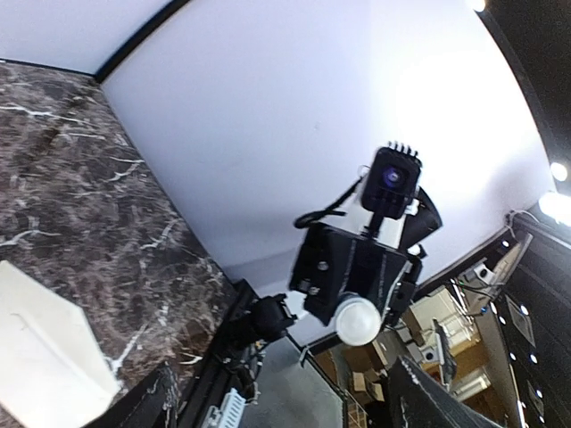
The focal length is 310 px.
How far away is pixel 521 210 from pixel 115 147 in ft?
3.462

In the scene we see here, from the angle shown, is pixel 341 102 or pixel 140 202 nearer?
pixel 140 202

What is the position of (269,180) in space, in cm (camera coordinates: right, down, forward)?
(-2.0, -8.5, 75.4)

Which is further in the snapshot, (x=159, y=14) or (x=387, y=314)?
(x=159, y=14)

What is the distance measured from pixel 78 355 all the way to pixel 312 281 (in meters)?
0.312

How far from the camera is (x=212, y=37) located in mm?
688

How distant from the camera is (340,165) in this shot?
722 millimetres

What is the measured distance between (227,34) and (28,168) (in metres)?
0.565

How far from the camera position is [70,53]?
558 millimetres

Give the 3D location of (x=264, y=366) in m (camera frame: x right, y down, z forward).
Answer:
(-0.031, 0.350, 0.648)

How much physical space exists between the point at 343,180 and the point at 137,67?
0.646 metres

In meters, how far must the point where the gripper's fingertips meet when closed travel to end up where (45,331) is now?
0.348

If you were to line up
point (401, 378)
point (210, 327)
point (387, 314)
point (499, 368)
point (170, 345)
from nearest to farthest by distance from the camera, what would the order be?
1. point (401, 378)
2. point (387, 314)
3. point (170, 345)
4. point (210, 327)
5. point (499, 368)

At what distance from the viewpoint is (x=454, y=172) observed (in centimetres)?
68.0

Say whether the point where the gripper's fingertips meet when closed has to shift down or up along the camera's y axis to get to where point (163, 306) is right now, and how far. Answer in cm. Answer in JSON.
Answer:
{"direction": "down", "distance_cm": 10.8}

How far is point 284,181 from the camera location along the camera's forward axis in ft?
2.460

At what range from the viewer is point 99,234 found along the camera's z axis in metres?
0.456

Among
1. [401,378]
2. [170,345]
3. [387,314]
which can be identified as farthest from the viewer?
[170,345]

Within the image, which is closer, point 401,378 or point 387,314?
point 401,378

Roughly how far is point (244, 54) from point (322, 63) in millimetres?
196

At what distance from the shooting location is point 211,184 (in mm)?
776

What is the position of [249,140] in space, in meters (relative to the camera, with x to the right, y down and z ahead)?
(-0.071, -0.184, 0.738)

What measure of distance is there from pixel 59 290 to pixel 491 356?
6263mm

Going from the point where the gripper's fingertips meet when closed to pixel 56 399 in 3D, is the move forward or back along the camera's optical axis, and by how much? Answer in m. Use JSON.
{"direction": "forward", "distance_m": 0.145}

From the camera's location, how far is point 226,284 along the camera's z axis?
0.735 metres

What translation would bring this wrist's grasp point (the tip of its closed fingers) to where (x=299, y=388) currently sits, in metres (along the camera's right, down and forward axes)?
(0.053, 0.398, 0.620)

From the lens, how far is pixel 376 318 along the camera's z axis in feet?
0.445
